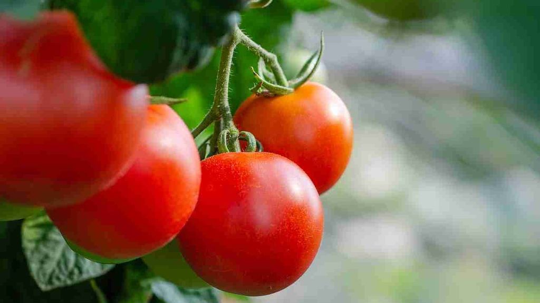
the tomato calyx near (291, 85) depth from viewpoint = 42 cm
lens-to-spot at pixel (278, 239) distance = 35 cm
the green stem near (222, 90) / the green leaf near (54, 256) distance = 11 cm
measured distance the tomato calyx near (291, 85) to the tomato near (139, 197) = 13 cm
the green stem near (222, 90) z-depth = 39 cm
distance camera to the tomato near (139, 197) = 32 cm
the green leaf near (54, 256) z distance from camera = 43 cm
